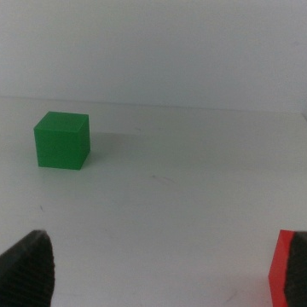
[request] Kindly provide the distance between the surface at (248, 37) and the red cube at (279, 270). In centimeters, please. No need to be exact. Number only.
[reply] 40
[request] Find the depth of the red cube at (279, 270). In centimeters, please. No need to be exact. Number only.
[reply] 30
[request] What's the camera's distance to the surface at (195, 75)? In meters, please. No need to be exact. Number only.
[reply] 0.62
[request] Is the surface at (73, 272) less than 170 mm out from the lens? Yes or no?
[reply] no
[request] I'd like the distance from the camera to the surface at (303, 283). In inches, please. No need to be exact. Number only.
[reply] 4
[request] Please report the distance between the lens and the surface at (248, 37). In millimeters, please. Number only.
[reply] 589
